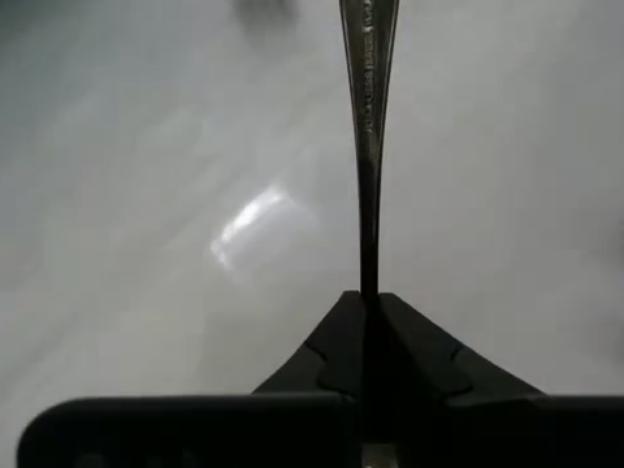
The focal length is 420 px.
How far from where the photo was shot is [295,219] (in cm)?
23.1

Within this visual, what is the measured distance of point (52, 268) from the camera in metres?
0.222

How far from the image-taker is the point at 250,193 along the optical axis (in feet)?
0.761

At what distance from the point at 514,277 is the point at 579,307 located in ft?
0.137

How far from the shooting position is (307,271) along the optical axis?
0.227m

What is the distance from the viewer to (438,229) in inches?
9.20

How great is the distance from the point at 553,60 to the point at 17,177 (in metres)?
0.316

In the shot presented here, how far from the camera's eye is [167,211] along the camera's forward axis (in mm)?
229

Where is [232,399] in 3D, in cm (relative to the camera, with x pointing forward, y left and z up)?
(3.6, 0.7, -1.4)

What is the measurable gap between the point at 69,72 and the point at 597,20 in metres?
0.321

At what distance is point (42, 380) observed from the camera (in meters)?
0.214

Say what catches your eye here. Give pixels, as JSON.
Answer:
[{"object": "black fork", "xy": [365, 117]}]

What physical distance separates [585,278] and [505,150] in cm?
8.8

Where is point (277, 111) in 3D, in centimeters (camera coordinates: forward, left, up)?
(23.9, 1.9, 6.9)

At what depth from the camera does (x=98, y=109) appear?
0.235 metres
